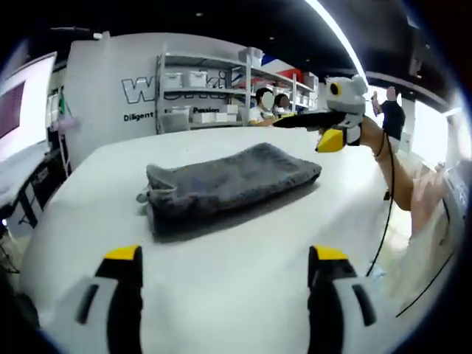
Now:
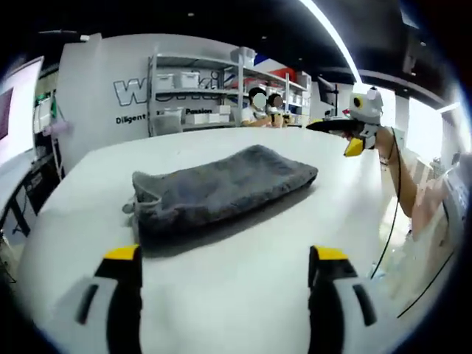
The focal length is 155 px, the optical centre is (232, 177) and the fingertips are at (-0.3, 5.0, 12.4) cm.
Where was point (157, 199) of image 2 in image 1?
[172, 188]
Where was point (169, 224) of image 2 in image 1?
[184, 210]
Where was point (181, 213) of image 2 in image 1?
[194, 201]
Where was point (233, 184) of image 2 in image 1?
[242, 178]
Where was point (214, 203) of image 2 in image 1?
[224, 193]
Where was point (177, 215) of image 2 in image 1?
[191, 202]
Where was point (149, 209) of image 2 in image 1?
[165, 196]
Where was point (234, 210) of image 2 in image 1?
[243, 200]
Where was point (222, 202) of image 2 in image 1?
[232, 192]
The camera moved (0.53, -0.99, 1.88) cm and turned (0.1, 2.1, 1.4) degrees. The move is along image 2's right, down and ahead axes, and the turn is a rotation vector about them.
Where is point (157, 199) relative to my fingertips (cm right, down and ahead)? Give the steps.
Match in image 1: (172, 188)
Lens distortion: small
With the camera's turn undone = (172, 188) rotated by (-0.1, -2.1, -1.4) degrees = (166, 190)
Disparity in x = 166 - 157 = 9 px, too small to triangulate
Depth by eye ≈ 17.8 cm
Right of the camera ≈ -9.3 cm
Down from the camera ≈ 2.8 cm
From the fingertips = (right, down, depth) - fingertips = (-9.3, 2.8, 17.8) - (-0.3, 5.0, 12.4) = (-9.0, -2.2, 5.4) cm
Would the fingertips close on that exact spot? no
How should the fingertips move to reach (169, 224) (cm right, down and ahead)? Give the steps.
Match in image 1: (184, 210)
Lens distortion: too large to triangulate
Depth by eye ≈ 15.6 cm
Right of the camera ≈ -6.8 cm
Down from the camera ≈ 5.2 cm
From the fingertips = (right, down, depth) - fingertips = (-6.8, 5.2, 15.6) - (-0.3, 5.0, 12.4) = (-6.5, 0.2, 3.2) cm
Would the fingertips close on that exact spot? no
